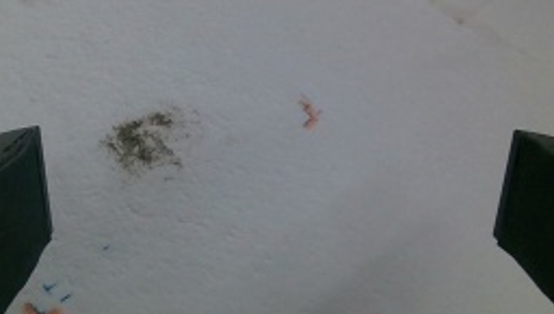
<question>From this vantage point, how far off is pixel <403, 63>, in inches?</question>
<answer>7 inches</answer>
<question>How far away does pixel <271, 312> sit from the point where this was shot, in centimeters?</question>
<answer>13 centimeters</answer>
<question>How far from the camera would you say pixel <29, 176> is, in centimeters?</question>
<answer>8 centimeters</answer>
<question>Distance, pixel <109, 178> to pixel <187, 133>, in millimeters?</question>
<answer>28 millimeters</answer>
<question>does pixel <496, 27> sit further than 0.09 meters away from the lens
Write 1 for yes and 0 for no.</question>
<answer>1</answer>
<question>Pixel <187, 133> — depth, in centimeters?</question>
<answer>15 centimeters</answer>
